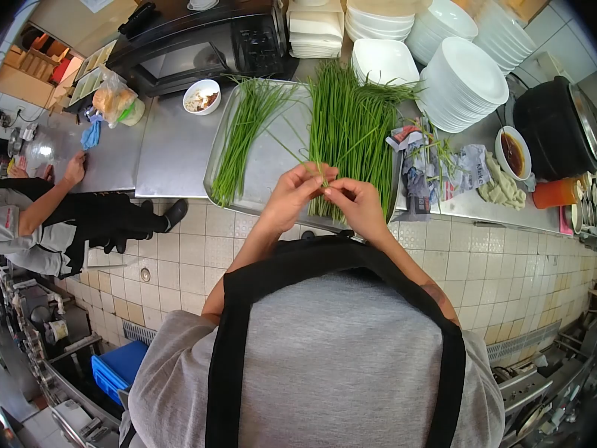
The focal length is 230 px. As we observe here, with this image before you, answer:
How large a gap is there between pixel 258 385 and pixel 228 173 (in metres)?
0.463

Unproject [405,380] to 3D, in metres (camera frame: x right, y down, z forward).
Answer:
(0.095, 0.135, 0.149)

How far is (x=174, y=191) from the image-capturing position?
1.787ft

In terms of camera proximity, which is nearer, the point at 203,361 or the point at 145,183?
the point at 203,361

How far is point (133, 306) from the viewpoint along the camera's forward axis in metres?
1.516

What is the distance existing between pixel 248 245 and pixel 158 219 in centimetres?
141.6

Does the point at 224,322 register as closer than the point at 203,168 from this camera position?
Yes

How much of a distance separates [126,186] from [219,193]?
1.186 ft

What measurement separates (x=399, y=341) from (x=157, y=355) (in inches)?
9.68

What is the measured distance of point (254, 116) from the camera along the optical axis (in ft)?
1.719

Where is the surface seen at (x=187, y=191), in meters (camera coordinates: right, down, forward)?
(-0.285, -0.086, 0.543)

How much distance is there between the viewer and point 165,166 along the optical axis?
0.546 meters

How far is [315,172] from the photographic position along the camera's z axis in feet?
1.182

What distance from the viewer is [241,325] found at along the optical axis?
0.631ft

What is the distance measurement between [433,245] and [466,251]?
0.314 meters

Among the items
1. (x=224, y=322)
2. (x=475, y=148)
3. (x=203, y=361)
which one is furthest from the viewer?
(x=475, y=148)

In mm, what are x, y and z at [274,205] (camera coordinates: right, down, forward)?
(-36, -28, 349)

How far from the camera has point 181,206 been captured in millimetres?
1427

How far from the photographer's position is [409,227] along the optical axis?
1.357 m

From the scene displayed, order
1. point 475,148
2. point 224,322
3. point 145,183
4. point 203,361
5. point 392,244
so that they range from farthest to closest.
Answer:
point 145,183
point 475,148
point 392,244
point 224,322
point 203,361

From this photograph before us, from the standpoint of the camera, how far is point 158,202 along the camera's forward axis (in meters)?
1.466

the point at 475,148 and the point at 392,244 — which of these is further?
the point at 475,148

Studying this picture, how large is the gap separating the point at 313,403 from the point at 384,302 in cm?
11.9
